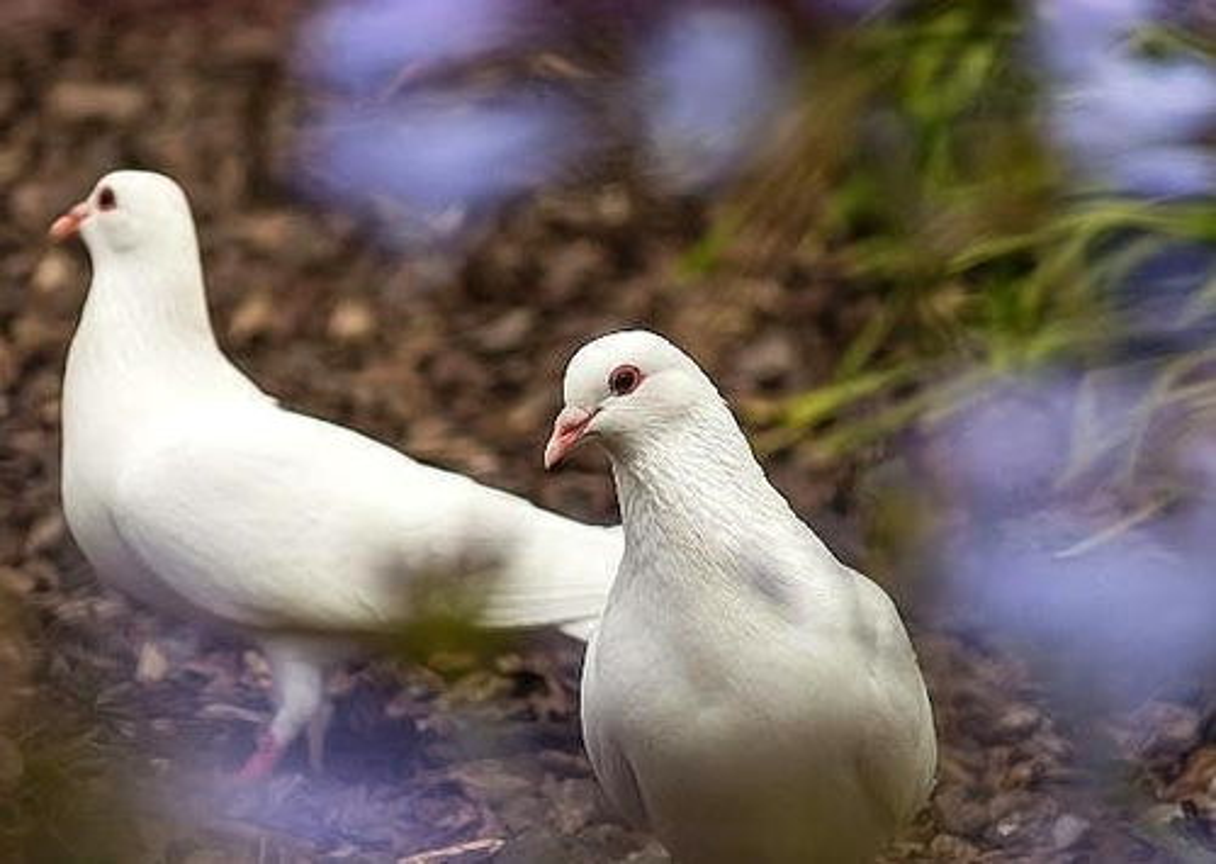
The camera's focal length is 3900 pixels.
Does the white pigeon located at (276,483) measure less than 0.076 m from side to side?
no
